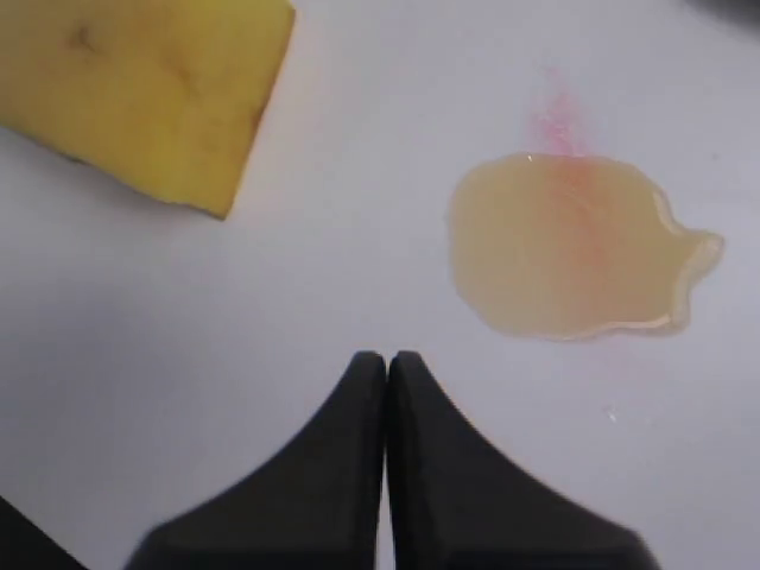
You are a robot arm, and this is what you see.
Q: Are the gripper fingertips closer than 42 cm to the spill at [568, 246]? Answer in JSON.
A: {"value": true}
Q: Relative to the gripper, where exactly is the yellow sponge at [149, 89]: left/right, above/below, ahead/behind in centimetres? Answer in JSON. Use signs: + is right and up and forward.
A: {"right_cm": -8.8, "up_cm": 5.6, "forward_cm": 13.6}
